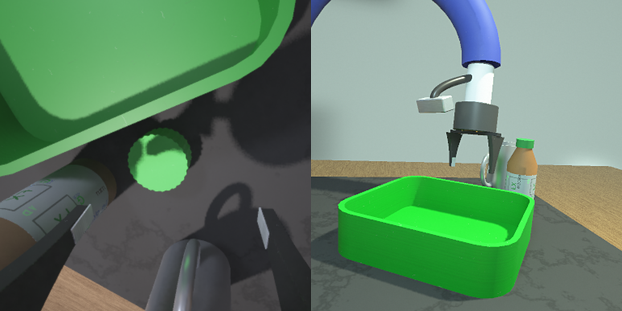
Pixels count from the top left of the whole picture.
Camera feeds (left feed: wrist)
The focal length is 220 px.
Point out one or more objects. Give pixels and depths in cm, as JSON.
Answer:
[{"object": "cap", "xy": [160, 159], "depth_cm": 16.7}, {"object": "mug", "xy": [206, 294], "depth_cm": 16.2}, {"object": "bin", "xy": [83, 26], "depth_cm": 16.8}, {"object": "bottle", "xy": [4, 234], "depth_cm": 13.0}]

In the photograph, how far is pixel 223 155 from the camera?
0.567 feet

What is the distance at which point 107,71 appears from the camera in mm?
175

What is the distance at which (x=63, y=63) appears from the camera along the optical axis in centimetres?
18.3

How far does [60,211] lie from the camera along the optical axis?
15.5 cm

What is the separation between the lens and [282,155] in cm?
15.8

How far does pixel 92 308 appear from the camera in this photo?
5.720ft
